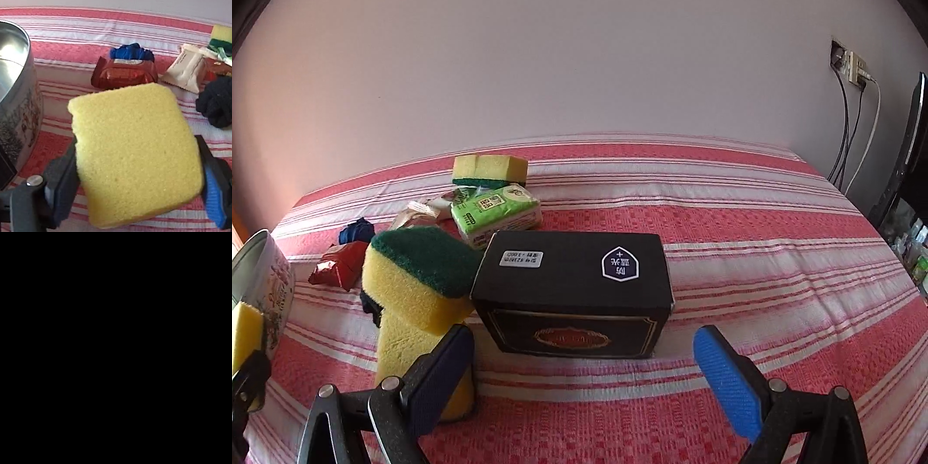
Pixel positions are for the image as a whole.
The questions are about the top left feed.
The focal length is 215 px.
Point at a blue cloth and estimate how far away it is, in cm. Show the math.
Pixel: (132, 52)
Edge pixels: (109, 50), (152, 52)
Size in pixels = √((152 - 109)² + (52 - 50)²) = 43 px
True size ≈ 5.7 cm
Distance from the camera = focal length × true size / size in pixels = 215 × 5.7 / 43 = 28.5 cm
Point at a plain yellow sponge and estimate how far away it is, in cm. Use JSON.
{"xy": [135, 154], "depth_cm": 9.6}
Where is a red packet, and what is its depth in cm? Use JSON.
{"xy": [125, 75], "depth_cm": 24.2}
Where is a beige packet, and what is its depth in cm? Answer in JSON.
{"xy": [188, 69], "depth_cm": 27.5}
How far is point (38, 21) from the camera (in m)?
0.40
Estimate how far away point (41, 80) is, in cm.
25.5
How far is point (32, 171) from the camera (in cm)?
15.8
